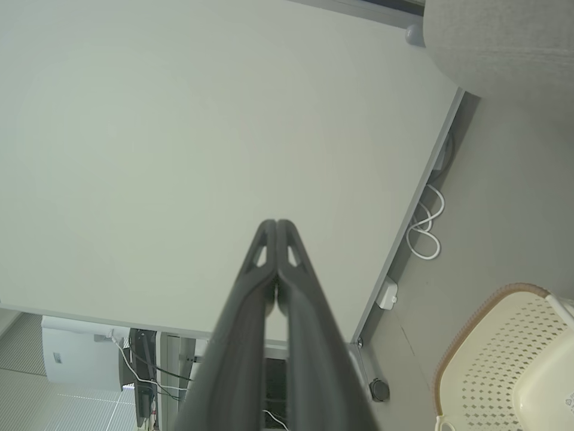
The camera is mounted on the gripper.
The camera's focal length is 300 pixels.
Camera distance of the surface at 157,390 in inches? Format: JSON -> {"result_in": 44.5}
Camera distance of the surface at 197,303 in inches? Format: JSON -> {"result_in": 36.3}
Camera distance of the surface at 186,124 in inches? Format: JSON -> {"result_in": 26.4}
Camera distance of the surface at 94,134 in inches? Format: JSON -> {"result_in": 26.1}
